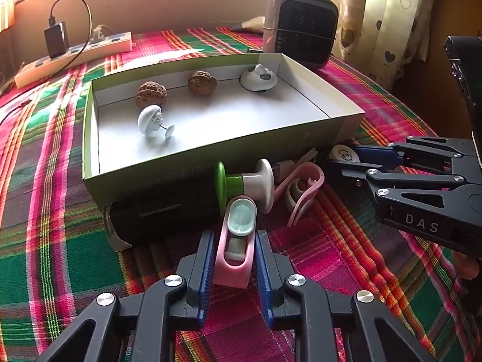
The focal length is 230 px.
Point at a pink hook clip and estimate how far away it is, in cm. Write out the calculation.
Location: (309, 173)
Opposite edges: (283, 181), (311, 203)
Size in pixels = sqrt((311 - 283)**2 + (203 - 181)**2) = 36 px
Actual size ~ 2.4 cm
Distance from the camera = focal length * actual size / size in pixels = 230 * 2.4 / 36 = 15.3 cm
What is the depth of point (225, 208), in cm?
12.0
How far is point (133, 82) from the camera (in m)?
0.206
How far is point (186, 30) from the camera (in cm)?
44.5
